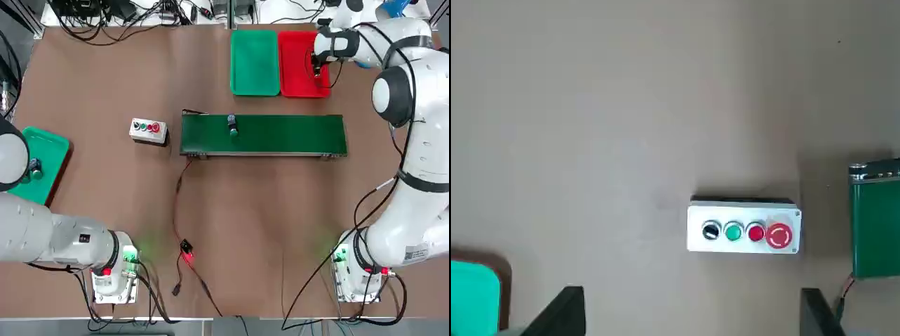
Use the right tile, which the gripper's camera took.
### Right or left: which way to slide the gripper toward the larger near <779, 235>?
right

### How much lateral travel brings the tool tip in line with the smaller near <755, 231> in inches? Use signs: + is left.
-2.5

